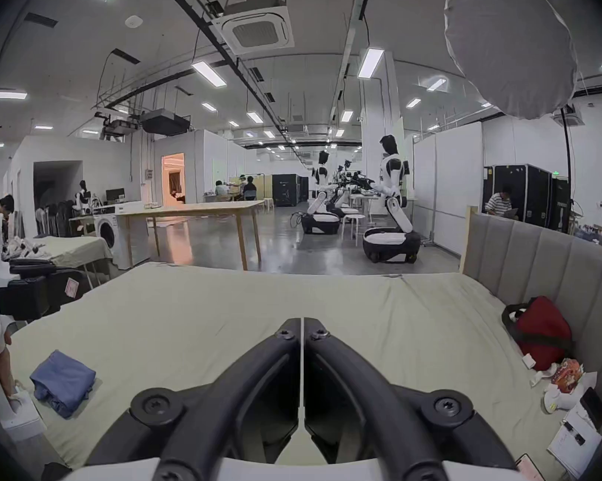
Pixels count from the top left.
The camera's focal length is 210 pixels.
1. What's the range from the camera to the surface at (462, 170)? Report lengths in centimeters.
212.8 centimeters
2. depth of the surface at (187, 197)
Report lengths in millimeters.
6758 millimeters
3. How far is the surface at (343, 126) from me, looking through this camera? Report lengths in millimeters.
7469 millimeters
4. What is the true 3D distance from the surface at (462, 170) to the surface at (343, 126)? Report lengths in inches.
254.5 inches
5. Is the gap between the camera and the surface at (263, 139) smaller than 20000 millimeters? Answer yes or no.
Yes
